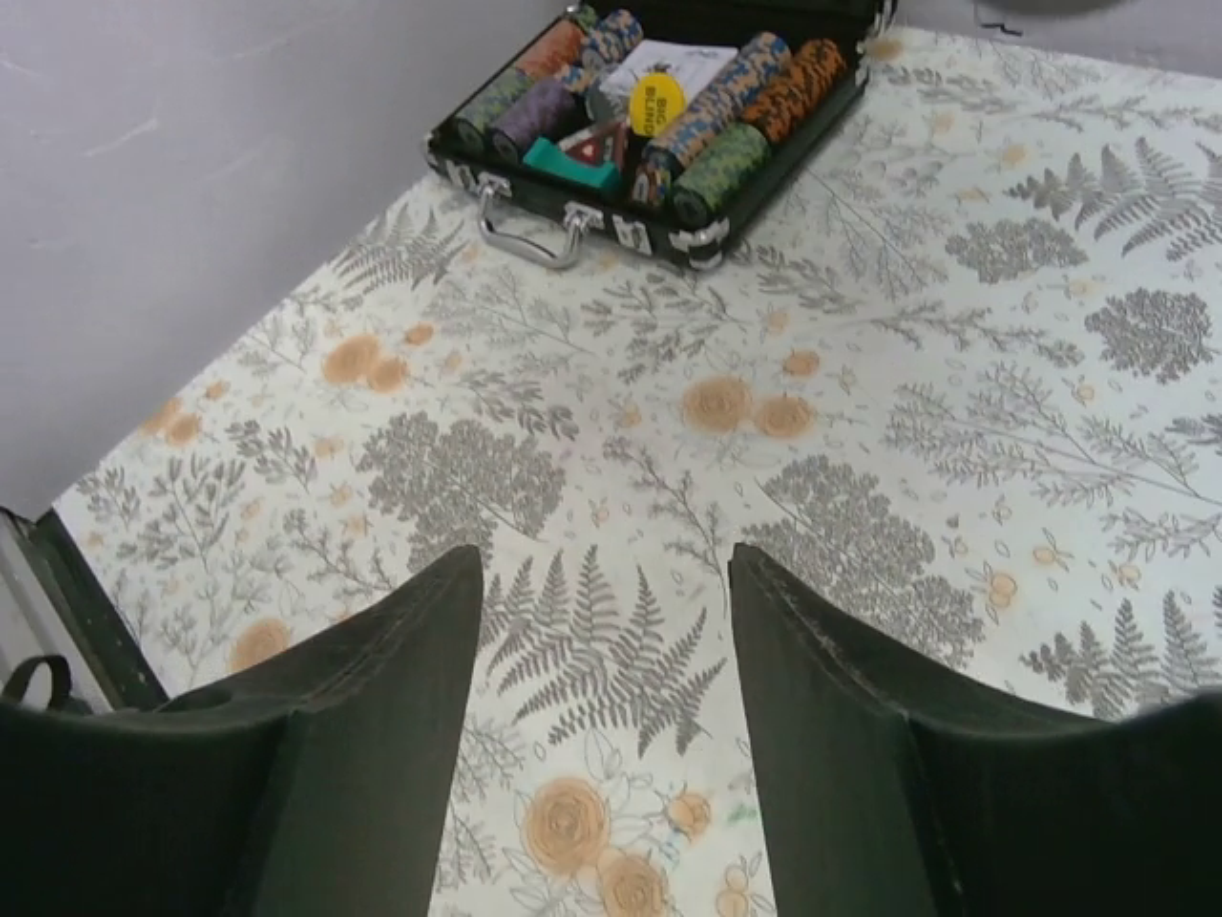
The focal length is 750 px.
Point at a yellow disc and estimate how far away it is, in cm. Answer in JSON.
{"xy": [655, 104], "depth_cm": 55.7}
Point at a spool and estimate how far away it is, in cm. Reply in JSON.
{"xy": [493, 100], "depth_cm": 60.7}
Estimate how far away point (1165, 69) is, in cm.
49.0
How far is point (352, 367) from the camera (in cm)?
54.7
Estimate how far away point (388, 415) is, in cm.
51.1
